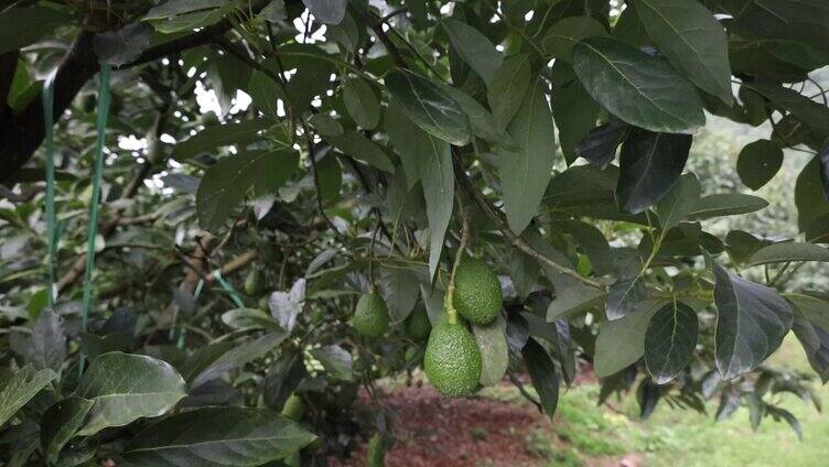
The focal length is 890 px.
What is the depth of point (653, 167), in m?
0.993
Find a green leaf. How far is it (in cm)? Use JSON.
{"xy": [528, 161], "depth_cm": 108.4}
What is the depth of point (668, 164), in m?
0.993
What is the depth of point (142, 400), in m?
1.012
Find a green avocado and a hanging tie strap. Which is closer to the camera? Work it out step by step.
Green avocado: at (452, 360), depth ≈ 104.9 cm
Hanging tie strap: at (96, 195), depth ≈ 138.6 cm
Compare the depths: 104.9 < 138.6
Closer: green avocado
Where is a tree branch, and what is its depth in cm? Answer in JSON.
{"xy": [512, 234], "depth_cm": 114.1}
